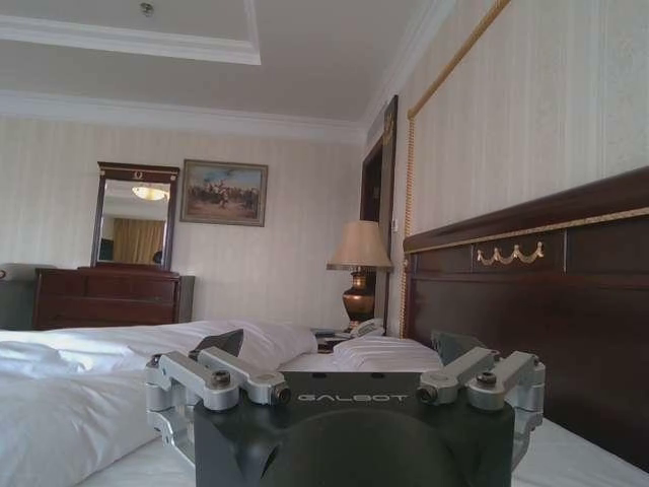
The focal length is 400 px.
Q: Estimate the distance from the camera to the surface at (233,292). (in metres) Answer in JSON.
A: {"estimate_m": 3.72}
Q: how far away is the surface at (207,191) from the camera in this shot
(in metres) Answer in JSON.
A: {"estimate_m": 3.76}
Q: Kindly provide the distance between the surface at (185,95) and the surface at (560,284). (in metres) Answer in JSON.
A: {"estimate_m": 3.44}
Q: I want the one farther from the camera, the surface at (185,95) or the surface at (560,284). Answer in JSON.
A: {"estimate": "surface at (185,95)"}
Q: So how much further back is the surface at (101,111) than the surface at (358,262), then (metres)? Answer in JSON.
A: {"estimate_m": 1.29}
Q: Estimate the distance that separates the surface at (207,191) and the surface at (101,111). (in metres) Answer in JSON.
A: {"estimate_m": 1.25}
